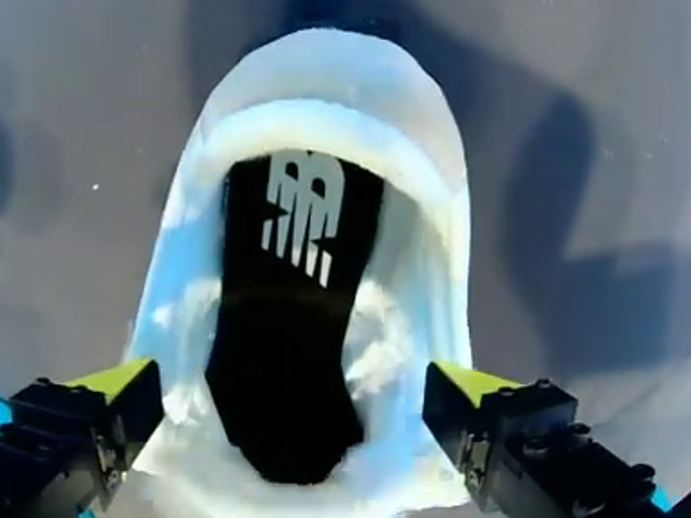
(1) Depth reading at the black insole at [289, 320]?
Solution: 6.0 inches
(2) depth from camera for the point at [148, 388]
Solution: 3.7 inches
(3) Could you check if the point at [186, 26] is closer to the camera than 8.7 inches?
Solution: yep
